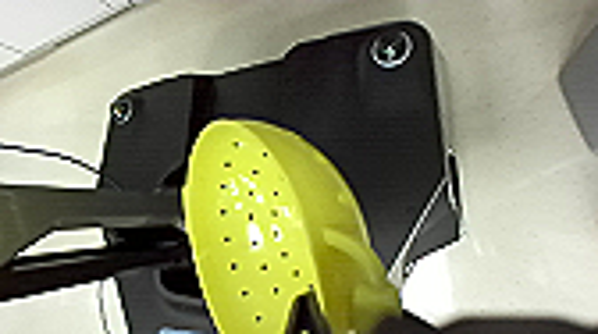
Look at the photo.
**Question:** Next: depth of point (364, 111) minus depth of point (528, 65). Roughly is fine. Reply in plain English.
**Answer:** Depth difference is -7 inches.

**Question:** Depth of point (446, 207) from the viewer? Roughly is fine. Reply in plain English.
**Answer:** Roughly 15 inches from the viewpoint.

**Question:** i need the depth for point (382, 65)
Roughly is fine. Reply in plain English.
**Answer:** 18 inches, roughly.

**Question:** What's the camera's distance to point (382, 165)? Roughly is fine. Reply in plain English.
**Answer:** Around 17 inches.

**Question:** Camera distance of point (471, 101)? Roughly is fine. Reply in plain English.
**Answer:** 26 inches, roughly.

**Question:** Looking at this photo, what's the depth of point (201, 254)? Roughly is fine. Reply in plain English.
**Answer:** 8 inches or so.

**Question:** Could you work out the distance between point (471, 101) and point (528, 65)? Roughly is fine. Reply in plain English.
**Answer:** Best guess: 5 inches.

